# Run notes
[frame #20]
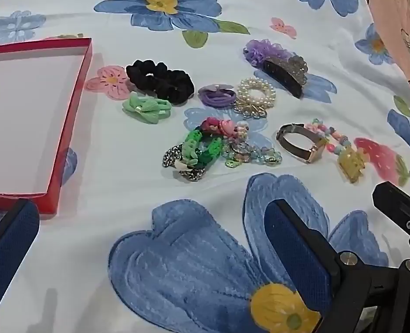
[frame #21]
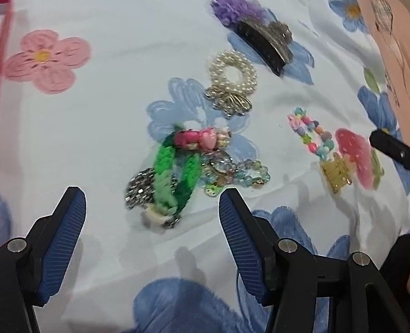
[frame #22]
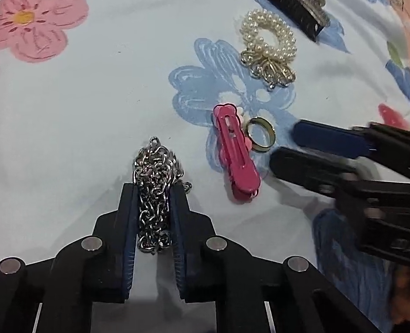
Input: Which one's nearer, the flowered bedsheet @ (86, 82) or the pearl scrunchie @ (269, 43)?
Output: flowered bedsheet
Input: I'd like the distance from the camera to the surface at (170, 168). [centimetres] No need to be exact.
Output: 13
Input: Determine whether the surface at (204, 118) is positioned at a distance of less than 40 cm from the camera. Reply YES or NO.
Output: YES.
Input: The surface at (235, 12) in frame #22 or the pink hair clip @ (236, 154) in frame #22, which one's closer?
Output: pink hair clip @ (236, 154) in frame #22
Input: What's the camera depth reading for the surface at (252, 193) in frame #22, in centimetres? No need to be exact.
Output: 14
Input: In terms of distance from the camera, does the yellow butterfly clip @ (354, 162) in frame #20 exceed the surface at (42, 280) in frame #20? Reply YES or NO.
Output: YES.
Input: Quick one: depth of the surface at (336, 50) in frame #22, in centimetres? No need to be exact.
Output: 27
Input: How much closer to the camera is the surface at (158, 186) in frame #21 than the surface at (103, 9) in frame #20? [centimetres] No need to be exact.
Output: 25
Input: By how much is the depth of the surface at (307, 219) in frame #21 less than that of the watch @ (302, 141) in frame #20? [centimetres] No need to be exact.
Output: 8
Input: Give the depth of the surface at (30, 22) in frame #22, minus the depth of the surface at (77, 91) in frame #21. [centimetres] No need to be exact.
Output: -7
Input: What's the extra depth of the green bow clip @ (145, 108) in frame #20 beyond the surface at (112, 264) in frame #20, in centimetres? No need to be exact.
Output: 12
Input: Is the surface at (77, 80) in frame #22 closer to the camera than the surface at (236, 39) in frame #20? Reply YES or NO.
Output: YES.
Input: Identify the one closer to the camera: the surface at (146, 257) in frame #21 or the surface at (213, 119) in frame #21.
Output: surface at (146, 257) in frame #21
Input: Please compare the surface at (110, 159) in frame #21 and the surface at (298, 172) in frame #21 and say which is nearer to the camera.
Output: surface at (110, 159) in frame #21
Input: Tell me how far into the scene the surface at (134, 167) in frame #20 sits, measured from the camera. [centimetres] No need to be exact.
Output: 25
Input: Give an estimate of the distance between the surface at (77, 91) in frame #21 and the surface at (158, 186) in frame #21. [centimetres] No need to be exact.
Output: 11
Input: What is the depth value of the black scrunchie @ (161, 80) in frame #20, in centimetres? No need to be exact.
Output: 32
